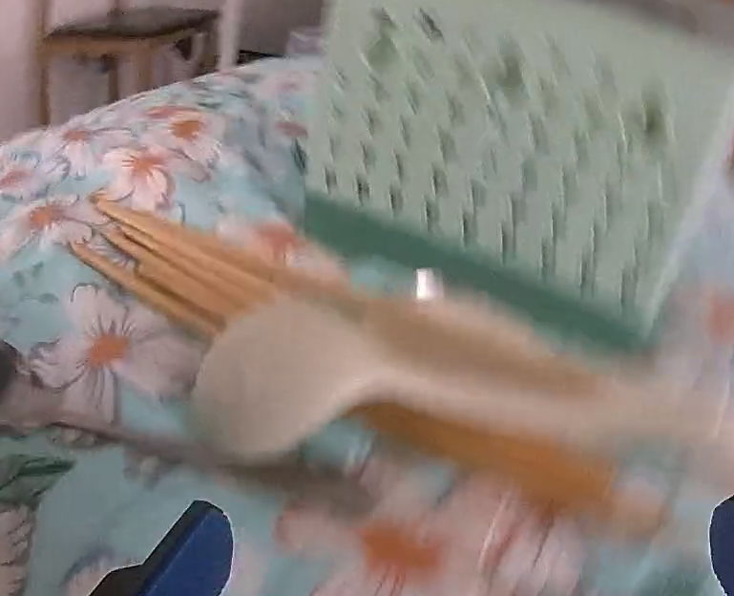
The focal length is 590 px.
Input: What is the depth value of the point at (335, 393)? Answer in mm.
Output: 169 millimetres.
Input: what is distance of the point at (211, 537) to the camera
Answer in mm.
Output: 99 millimetres.
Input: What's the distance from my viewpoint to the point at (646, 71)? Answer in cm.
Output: 20.1 centimetres.
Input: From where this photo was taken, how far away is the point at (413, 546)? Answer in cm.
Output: 14.8 centimetres.
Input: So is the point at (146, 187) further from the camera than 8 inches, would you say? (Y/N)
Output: Y.
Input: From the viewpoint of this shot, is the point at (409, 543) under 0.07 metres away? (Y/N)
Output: N.
